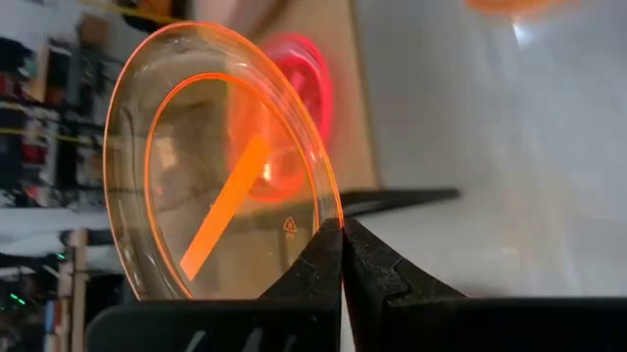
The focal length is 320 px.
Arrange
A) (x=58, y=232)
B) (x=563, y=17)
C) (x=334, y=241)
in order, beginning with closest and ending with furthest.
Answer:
(x=334, y=241)
(x=563, y=17)
(x=58, y=232)

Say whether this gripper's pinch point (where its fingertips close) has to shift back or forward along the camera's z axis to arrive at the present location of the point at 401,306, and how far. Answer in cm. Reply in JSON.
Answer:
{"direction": "back", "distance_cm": 5.5}

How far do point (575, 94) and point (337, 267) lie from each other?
0.297 meters

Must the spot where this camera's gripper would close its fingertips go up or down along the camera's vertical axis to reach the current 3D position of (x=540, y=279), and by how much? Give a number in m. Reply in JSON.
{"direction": "down", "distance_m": 0.066}

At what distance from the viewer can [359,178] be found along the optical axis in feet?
0.757

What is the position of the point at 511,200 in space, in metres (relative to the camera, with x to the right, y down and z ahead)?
(0.179, 0.020, 0.287)

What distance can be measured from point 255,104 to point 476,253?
26.5 cm

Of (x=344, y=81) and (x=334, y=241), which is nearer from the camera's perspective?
(x=334, y=241)

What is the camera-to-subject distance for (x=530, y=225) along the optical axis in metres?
0.276

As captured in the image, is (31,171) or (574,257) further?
(31,171)

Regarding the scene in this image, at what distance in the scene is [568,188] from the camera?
0.258 m

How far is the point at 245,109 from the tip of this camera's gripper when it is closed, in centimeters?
8.1

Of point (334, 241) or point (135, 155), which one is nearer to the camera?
point (334, 241)

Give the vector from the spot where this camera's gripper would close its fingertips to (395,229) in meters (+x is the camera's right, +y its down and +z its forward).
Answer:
(0.083, 0.040, 0.264)

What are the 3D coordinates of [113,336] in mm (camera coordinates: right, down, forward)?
(-24, 18, 37)

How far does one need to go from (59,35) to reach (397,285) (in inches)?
176.53

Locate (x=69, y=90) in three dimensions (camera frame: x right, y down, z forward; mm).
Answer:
(-2536, -917, 3225)

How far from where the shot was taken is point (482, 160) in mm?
309

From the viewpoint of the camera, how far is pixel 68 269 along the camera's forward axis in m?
2.266

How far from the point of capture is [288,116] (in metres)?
0.137

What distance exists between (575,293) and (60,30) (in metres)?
4.529

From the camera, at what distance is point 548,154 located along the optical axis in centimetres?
27.0

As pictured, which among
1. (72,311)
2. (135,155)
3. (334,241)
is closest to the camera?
(334,241)

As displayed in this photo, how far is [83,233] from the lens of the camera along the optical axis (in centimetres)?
236.2

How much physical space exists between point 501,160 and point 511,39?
0.379ft

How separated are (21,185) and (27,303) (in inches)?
36.12

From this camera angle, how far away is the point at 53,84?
3166 millimetres
